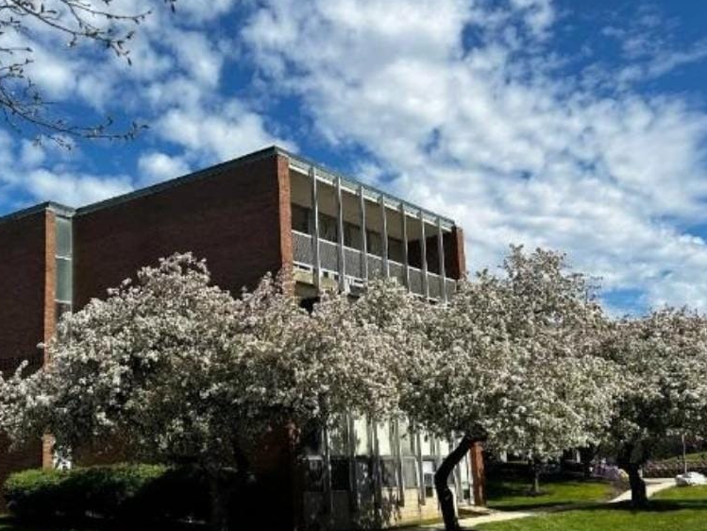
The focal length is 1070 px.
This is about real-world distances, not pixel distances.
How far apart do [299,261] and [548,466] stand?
33.3m

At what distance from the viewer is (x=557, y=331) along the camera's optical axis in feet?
86.3

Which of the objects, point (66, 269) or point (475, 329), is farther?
point (66, 269)

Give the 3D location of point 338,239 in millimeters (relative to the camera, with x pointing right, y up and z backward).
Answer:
(-419, 710, -29316)

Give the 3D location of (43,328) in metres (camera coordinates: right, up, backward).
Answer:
(-8.66, -1.77, -29.53)

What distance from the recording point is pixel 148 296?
2288cm

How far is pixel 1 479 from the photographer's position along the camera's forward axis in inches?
1152

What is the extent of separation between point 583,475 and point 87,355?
115 ft

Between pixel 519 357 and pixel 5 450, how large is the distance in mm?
15154

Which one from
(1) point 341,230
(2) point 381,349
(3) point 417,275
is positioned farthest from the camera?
(3) point 417,275

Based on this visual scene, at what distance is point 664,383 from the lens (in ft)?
102

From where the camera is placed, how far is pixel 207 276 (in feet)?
78.0

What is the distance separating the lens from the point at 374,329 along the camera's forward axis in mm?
22486

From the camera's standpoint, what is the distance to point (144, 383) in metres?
22.4

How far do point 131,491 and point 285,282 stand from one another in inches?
236

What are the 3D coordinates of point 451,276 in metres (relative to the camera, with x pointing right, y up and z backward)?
(3.21, -0.35, -35.79)

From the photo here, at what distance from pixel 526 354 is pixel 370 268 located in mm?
8802

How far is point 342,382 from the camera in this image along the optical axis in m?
20.9

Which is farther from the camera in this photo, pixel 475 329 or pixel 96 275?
pixel 96 275

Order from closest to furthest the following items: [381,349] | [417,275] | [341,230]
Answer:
[381,349]
[341,230]
[417,275]

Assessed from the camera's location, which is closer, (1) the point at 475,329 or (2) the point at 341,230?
(1) the point at 475,329

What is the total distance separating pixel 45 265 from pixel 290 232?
7.95 m

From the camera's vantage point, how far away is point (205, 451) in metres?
21.7
